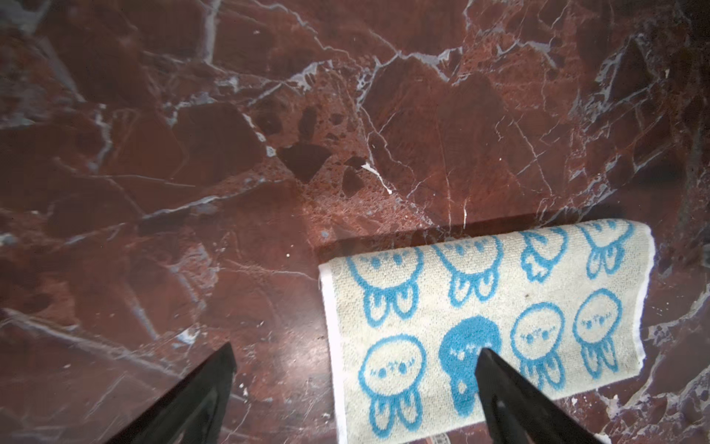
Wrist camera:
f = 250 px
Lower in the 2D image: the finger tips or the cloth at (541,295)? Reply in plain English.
The finger tips are lower in the 2D image.
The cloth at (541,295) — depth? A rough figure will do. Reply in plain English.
Looks like 19 cm.
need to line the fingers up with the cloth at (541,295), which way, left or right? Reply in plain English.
Confirmed: right.
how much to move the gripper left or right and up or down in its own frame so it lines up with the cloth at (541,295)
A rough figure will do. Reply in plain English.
Move the gripper 15 cm to the right and 5 cm down.
